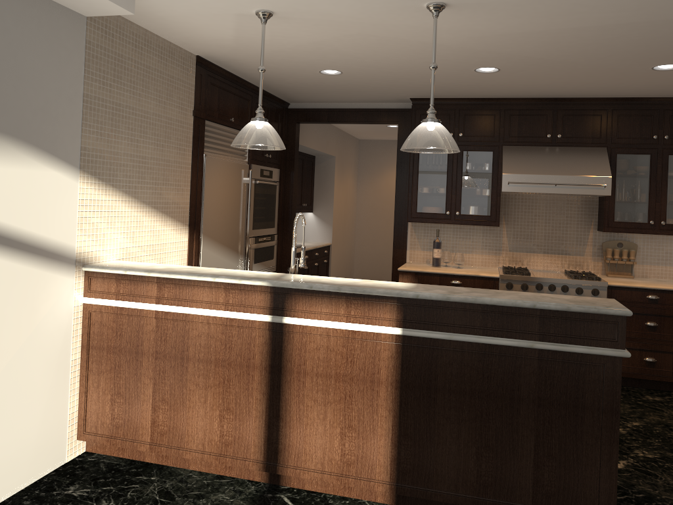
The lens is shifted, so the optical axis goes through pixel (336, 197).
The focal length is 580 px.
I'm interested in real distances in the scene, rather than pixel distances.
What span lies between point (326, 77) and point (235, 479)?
3.25 m

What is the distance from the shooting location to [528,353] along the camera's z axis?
8.86ft

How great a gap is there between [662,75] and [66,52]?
4.19 meters

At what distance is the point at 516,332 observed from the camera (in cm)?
272

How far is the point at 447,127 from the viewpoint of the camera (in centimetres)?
579

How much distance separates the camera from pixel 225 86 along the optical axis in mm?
4970

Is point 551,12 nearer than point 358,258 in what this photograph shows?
Yes

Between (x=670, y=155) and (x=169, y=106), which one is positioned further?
(x=670, y=155)

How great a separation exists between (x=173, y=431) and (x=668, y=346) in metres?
4.16

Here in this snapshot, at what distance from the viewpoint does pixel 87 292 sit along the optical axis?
3304 millimetres

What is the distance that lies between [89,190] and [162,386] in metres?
1.18

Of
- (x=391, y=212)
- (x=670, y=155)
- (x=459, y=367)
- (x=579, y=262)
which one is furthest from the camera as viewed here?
(x=391, y=212)

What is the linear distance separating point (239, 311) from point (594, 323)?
5.71ft

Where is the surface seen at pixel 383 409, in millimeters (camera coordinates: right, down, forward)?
(233, 1049, 2876)

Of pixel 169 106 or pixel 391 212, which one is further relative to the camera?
pixel 391 212

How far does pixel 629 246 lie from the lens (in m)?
5.56

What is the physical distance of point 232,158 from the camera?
205 inches

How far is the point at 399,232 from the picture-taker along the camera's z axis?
6179 mm

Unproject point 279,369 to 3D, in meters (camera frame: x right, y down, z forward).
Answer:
(-0.30, 0.89, 3.02)

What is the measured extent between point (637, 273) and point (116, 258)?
472cm

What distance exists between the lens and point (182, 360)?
124 inches

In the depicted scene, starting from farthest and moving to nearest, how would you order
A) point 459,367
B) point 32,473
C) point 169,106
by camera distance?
1. point 169,106
2. point 32,473
3. point 459,367

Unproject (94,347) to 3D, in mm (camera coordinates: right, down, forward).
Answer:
(-1376, 851, 3296)
